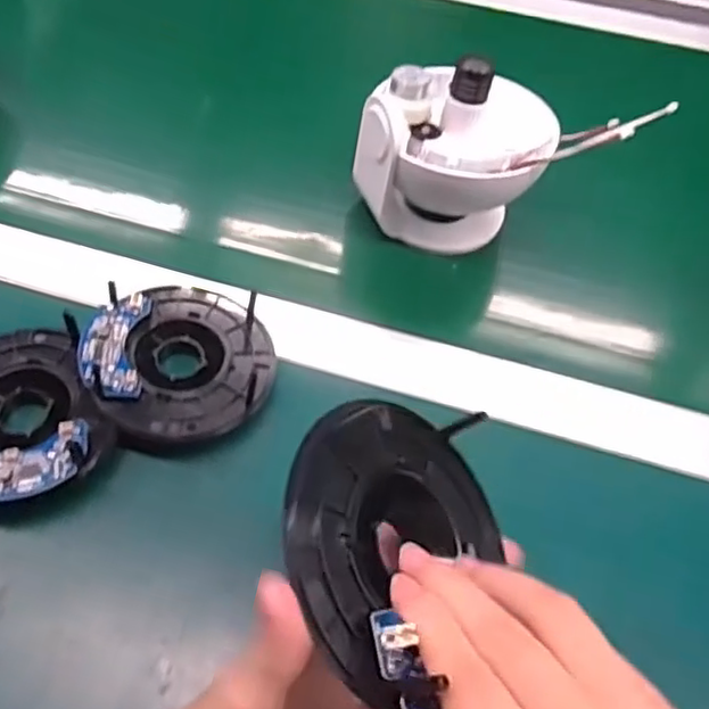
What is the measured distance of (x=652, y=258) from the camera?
115.8 centimetres

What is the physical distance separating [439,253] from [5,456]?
298 millimetres

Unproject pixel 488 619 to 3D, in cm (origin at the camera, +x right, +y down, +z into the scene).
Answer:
(4.0, 7.9, 22.8)

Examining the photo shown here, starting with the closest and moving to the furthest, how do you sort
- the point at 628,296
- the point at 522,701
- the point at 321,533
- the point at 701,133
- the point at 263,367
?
1. the point at 522,701
2. the point at 321,533
3. the point at 263,367
4. the point at 701,133
5. the point at 628,296

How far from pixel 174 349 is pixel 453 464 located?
18.2cm

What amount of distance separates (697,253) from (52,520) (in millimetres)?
1042

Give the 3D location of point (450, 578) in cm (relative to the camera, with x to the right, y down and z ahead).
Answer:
(3.0, 7.2, 24.3)

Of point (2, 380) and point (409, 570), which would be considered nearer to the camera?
point (409, 570)

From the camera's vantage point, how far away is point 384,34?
40.44 inches

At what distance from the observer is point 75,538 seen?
34.5cm

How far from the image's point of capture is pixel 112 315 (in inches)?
15.06

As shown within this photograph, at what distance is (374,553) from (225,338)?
0.19 metres

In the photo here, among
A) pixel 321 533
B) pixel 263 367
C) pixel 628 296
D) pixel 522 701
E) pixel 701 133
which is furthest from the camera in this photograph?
pixel 628 296

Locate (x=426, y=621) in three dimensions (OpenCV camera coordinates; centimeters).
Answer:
(2.1, 8.0, 22.7)

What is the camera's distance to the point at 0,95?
0.79 meters

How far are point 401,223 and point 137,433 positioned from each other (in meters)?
0.22

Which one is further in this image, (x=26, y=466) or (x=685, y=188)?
(x=685, y=188)

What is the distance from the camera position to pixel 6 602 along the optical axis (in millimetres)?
323

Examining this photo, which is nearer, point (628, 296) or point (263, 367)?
point (263, 367)

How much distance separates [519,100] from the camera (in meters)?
0.46

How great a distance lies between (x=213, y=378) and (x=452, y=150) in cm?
20.3

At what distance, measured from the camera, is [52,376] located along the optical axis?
1.236 ft

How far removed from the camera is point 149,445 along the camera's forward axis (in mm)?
361
